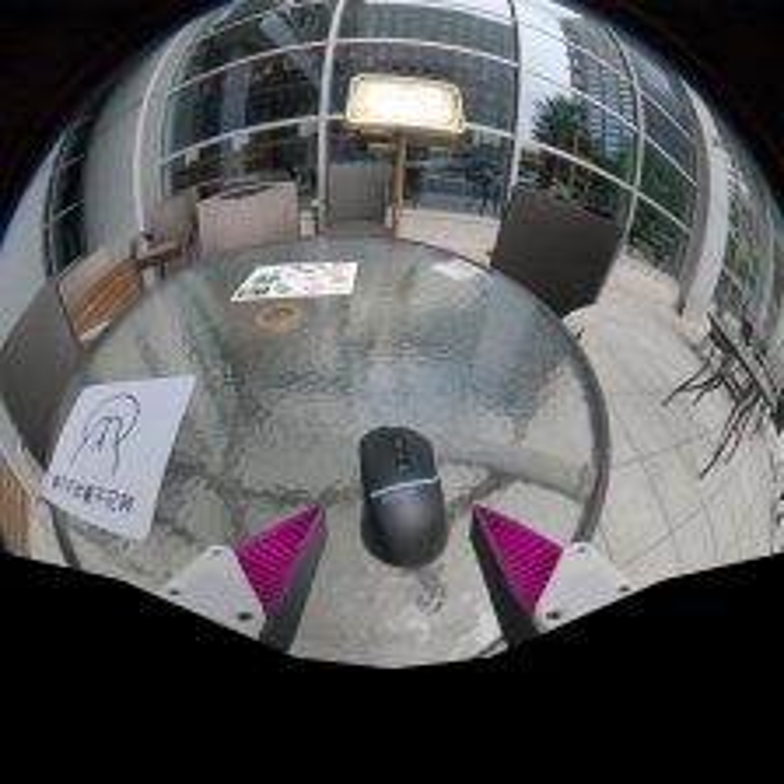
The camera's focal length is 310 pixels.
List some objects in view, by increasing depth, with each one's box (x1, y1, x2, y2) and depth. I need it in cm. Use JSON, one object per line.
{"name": "black computer mouse", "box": [360, 427, 448, 567], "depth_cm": 18.2}
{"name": "small white paper", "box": [231, 262, 357, 301], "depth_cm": 51.8}
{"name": "small white paper", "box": [430, 259, 480, 280], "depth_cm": 59.1}
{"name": "dark wicker chair", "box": [490, 189, 623, 336], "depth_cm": 91.6}
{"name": "dark wicker chair", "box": [196, 182, 301, 259], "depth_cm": 114.8}
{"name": "dark wicker chair", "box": [130, 186, 200, 290], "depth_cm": 184.7}
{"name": "dark wicker chair", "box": [322, 161, 392, 238], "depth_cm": 214.8}

